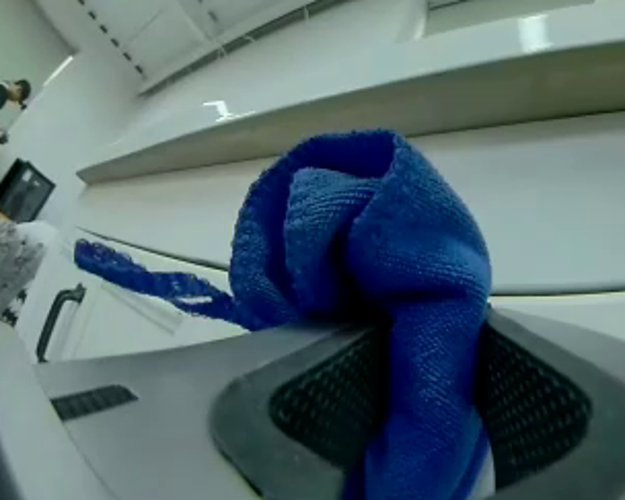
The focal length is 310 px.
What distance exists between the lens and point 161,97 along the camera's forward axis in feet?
10.773

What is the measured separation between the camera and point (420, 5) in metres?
1.343

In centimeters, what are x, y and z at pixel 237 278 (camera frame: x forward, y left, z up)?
(11.5, 2.5, -1.0)

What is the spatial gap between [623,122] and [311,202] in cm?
15.2

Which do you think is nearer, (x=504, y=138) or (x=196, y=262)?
(x=504, y=138)

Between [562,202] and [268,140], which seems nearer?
[562,202]

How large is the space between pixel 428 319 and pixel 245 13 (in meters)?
3.144

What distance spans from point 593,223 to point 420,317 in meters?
0.082

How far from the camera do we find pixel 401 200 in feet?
0.270

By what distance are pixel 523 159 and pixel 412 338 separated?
4.01 inches

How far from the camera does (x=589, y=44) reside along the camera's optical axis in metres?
0.075

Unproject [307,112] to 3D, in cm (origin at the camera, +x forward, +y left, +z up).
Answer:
(19.2, 0.7, 8.6)

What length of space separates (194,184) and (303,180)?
0.810ft

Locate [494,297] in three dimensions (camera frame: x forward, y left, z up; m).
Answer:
(0.110, -0.068, -0.022)

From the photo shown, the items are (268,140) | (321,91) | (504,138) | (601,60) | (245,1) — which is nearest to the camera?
(601,60)

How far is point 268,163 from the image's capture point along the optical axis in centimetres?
25.1

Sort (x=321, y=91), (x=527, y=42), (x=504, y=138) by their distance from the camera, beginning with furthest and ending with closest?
(x=321, y=91) > (x=504, y=138) > (x=527, y=42)

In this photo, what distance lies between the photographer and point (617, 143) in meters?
0.089

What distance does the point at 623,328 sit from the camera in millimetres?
74

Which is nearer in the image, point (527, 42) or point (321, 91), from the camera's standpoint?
point (527, 42)

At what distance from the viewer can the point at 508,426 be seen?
7.8 centimetres

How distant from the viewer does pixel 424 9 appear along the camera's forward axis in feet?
4.475
